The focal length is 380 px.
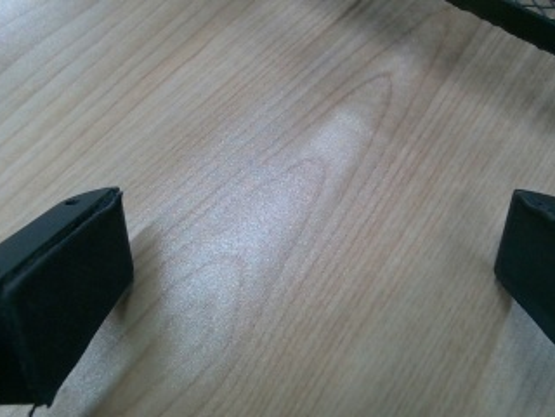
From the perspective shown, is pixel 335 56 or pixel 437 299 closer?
pixel 437 299

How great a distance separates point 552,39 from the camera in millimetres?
124

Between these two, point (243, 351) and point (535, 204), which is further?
point (243, 351)

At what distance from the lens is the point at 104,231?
0.289 feet

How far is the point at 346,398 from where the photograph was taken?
11.9cm

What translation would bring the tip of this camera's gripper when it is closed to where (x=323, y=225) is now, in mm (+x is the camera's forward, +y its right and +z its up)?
(26, 4, 1)

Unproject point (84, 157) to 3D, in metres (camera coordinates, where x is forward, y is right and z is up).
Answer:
(0.147, -0.074, 0.020)

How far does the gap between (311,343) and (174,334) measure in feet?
0.149

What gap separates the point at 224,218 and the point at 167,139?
40mm

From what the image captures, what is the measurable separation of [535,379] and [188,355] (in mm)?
115

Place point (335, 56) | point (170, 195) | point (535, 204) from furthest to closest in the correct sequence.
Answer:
point (335, 56) → point (170, 195) → point (535, 204)

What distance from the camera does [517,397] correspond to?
11.9cm

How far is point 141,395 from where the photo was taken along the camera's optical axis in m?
0.119

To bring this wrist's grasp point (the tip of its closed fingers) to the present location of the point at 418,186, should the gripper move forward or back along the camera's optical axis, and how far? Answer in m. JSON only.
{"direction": "forward", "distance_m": 0.032}

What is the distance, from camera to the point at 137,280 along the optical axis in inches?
5.18

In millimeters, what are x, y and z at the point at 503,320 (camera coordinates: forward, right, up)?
(128, 79, -39)

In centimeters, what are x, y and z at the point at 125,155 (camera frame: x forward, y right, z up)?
(14.7, -5.9, 2.0)

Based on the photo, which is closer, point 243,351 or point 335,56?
point 243,351

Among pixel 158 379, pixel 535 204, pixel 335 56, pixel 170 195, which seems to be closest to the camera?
pixel 535 204

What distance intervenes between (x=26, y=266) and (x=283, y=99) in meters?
0.116

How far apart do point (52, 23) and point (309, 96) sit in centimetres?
11.8

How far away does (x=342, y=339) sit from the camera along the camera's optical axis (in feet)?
0.412

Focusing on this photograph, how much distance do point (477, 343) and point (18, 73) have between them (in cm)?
20.6

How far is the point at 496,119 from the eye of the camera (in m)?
0.156

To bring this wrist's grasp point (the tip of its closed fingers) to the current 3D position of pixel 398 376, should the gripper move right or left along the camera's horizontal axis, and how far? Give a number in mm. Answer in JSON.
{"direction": "right", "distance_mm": 26}

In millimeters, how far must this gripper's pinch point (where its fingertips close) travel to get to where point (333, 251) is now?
25

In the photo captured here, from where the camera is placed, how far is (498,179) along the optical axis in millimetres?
147
